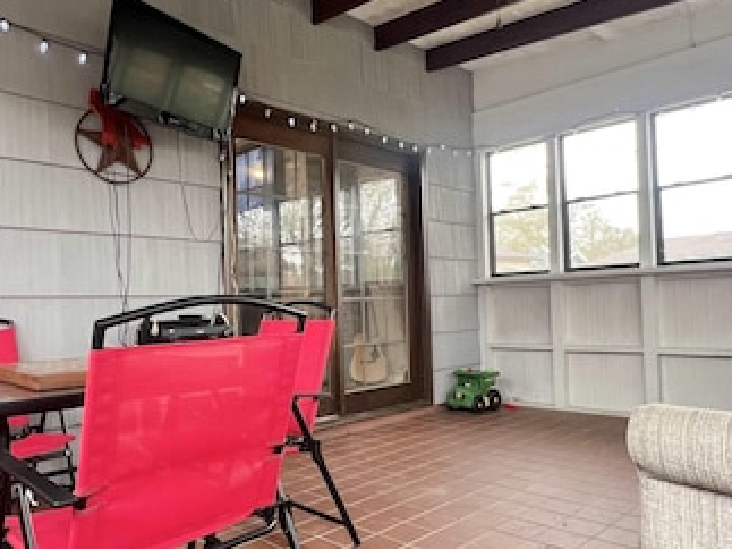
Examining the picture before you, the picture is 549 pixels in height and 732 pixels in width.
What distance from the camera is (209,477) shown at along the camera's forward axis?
1342 mm

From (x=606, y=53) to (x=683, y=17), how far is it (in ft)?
2.15

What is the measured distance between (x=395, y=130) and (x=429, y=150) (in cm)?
50

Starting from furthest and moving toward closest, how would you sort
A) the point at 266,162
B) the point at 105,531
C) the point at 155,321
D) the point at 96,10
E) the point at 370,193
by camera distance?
the point at 370,193
the point at 266,162
the point at 96,10
the point at 155,321
the point at 105,531

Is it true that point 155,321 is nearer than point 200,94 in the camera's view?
Yes

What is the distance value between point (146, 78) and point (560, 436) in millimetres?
3817

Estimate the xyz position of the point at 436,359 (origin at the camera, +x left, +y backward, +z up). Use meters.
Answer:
(-0.69, -5.65, -0.85)

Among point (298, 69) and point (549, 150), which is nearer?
point (298, 69)

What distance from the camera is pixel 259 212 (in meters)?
4.45

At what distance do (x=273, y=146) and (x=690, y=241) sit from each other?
143 inches

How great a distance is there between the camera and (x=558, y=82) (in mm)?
5678

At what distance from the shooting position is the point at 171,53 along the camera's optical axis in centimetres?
347

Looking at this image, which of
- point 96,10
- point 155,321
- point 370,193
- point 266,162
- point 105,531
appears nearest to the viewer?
point 105,531

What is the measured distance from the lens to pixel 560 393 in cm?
554

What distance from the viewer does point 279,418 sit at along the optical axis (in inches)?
58.1

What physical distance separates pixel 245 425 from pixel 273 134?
11.4 ft

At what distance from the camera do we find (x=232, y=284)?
4024mm

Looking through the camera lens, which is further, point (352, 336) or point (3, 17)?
point (352, 336)

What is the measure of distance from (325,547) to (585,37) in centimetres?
505

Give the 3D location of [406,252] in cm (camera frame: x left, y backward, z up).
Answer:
(-40, -571, 20)

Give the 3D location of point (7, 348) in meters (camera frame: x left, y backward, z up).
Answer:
(1.70, -2.72, -0.36)

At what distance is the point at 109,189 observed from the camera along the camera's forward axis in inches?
138

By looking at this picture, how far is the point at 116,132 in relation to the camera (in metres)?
3.49
